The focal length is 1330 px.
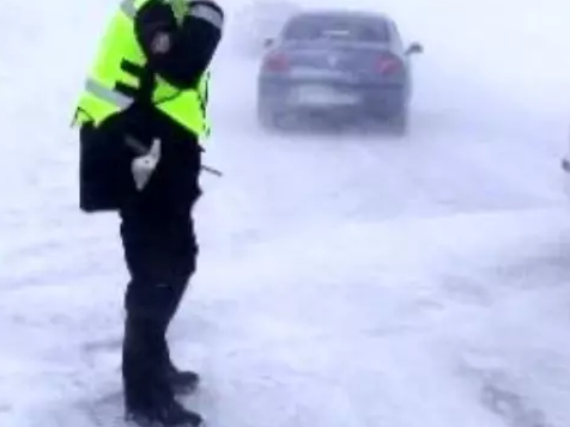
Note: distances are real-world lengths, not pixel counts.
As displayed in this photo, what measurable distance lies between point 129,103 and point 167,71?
0.19 meters

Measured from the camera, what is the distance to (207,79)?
5.23 metres

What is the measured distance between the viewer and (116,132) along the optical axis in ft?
16.3

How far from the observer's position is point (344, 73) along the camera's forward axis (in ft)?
51.8

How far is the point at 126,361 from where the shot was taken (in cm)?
527

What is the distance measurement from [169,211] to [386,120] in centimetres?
1101

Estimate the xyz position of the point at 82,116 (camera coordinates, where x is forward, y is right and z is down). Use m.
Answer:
(5.05, -0.77, -0.37)

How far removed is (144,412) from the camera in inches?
209

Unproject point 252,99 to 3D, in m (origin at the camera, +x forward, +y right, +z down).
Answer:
(21.23, -0.53, -1.81)

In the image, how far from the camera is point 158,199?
5067 mm

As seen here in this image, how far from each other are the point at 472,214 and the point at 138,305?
18.0 ft

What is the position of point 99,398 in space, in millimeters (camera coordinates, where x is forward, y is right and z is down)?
(5656, -793, 796)

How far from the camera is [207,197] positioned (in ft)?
35.5

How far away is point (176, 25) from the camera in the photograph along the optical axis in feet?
15.8

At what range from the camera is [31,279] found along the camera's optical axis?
780cm
